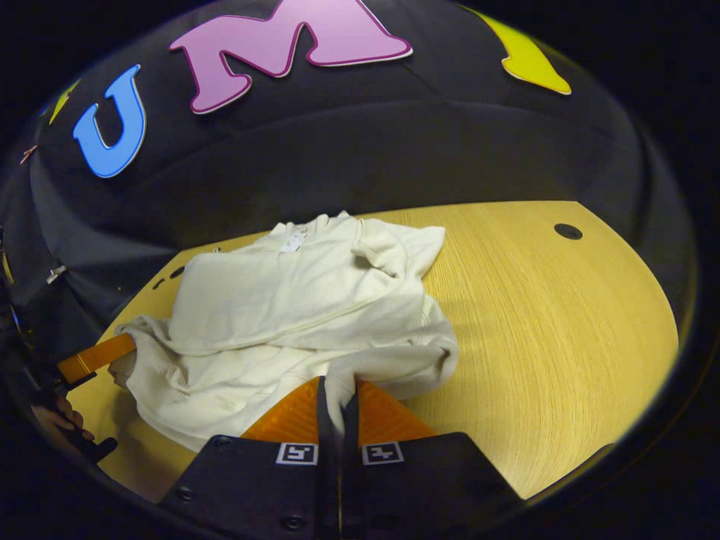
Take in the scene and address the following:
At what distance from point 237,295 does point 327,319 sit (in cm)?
16.1

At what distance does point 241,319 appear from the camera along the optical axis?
27.8 cm

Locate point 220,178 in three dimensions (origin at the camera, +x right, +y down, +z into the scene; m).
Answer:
(-0.266, -0.208, 0.383)

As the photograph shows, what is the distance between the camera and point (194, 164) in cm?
34.1

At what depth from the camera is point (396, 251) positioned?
29.4 centimetres

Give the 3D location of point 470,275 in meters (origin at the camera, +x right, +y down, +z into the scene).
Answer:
(0.142, 0.007, 0.284)

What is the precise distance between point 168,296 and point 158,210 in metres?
0.260

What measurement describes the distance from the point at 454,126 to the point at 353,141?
0.173m

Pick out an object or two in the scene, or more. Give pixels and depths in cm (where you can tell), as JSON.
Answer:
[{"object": "cream garment", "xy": [299, 315], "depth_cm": 26.8}, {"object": "wooden table", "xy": [553, 331]}]

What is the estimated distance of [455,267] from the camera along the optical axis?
30.3 cm

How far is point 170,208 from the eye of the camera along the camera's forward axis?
1.412ft

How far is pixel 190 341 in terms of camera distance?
0.841ft

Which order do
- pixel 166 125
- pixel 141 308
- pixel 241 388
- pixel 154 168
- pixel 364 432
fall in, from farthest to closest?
pixel 141 308, pixel 154 168, pixel 166 125, pixel 241 388, pixel 364 432

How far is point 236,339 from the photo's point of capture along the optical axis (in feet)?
0.829

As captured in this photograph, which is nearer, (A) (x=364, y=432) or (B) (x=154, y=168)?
(A) (x=364, y=432)

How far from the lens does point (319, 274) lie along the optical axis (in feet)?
1.058

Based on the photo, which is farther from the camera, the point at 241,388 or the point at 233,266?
the point at 233,266

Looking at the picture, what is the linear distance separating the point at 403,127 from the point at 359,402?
400 millimetres
